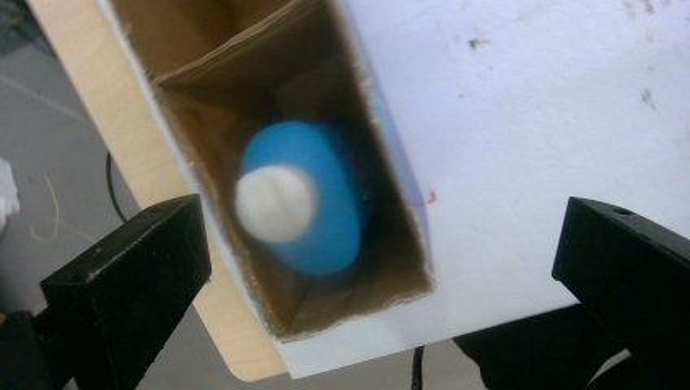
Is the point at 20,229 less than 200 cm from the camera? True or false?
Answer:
true
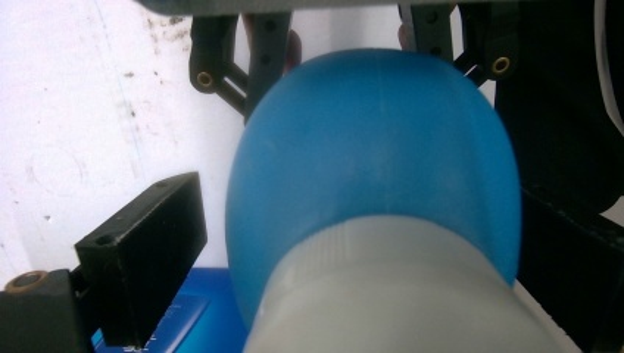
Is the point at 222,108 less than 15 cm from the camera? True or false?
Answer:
false
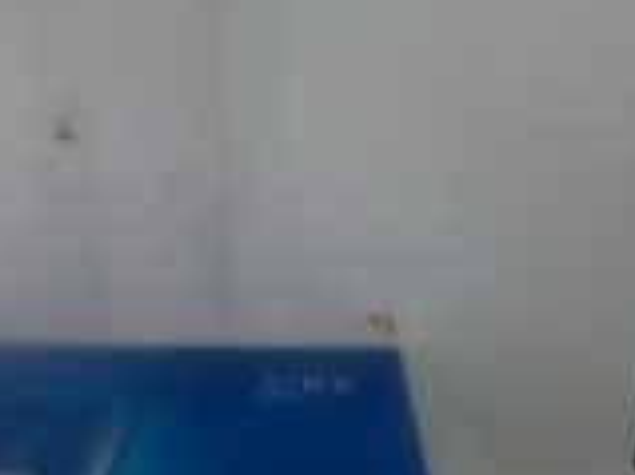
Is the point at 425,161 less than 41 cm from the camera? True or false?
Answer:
true
